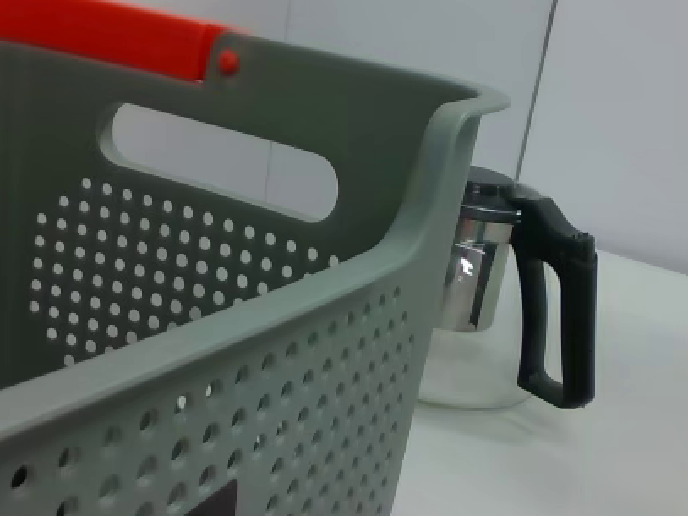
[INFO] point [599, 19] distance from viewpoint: 90.3 centimetres
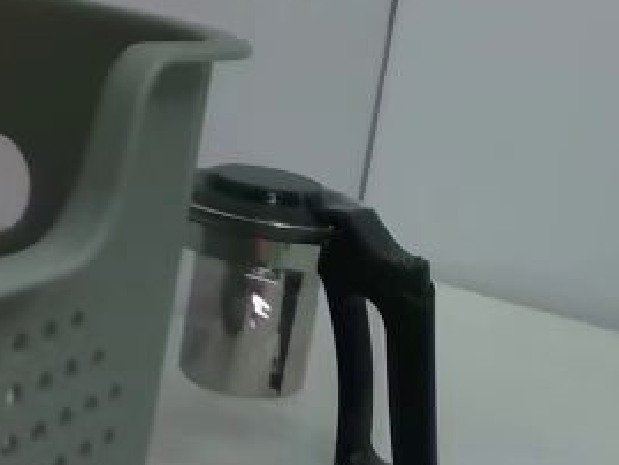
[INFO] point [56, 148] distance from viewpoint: 35.6 centimetres
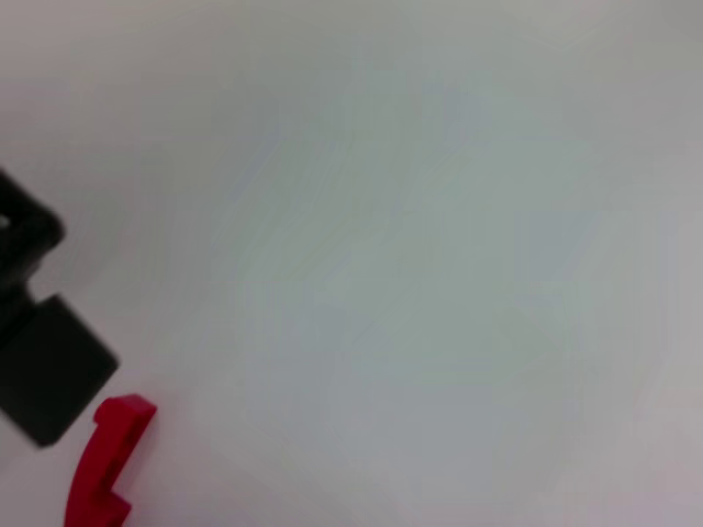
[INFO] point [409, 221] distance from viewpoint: 21.9 centimetres
